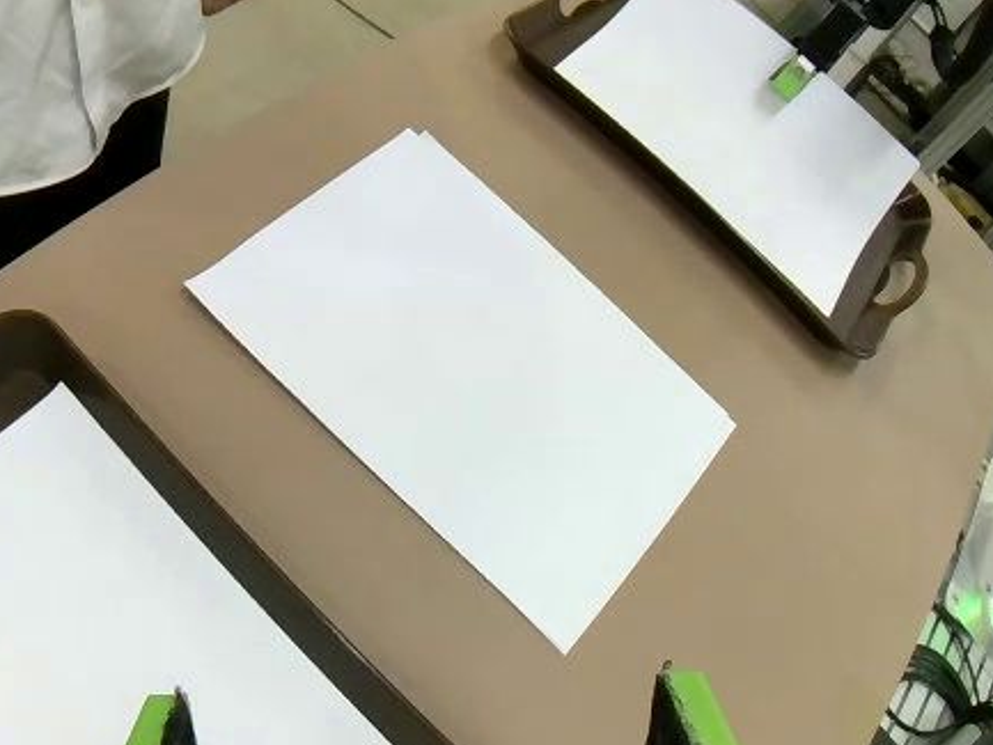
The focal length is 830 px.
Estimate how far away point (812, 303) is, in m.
0.593
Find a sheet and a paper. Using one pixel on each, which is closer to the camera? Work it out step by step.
Sheet: pixel (806, 170), depth ≈ 66.2 cm
Paper: pixel (413, 312), depth ≈ 49.7 cm
Depths: 49.7 < 66.2
Closer to the camera: paper
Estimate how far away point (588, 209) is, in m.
0.570
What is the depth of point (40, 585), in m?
0.378
